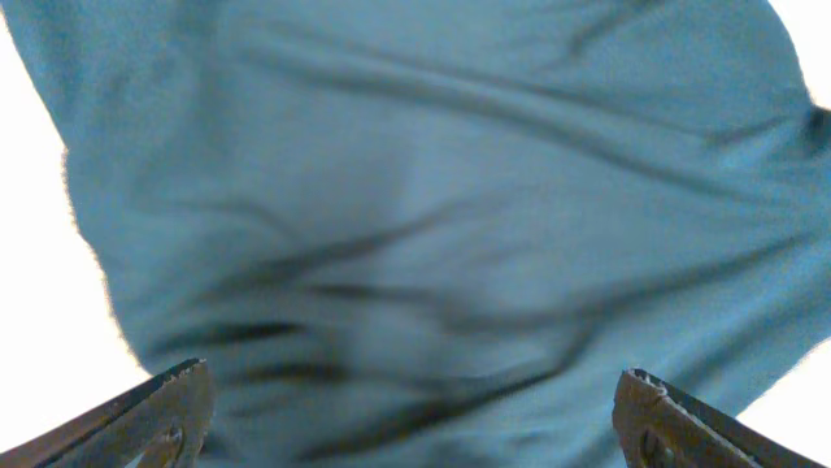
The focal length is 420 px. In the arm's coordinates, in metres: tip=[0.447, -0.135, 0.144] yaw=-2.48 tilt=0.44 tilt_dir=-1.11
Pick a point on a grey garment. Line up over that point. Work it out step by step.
Grey garment: at (439, 207)
Spot straight below the gripper: (392, 286)
Error right in the picture ≈ 0.026 m
Error up in the picture ≈ 0.045 m
Picture right, in the arm's axes = (cos(yaw), sin(yaw)) = (cos(-2.48), sin(-2.48)) = (-0.789, -0.614)
Picture up, in the arm's axes = (-sin(yaw), cos(yaw)) = (0.614, -0.789)
Move = error right × picture right + error up × picture up = 0.026 × (-0.789, -0.614) + 0.045 × (0.614, -0.789) = (0.007, -0.051) m
Target = tip + move = (0.447, -0.135) + (0.007, -0.051) = (0.454, -0.186) m
Length of the move = √(0.007² + (-0.051)²) = 0.051 m
Lined up before moving (within 0.02 m)? 0.051 ≥ 0.02, so no
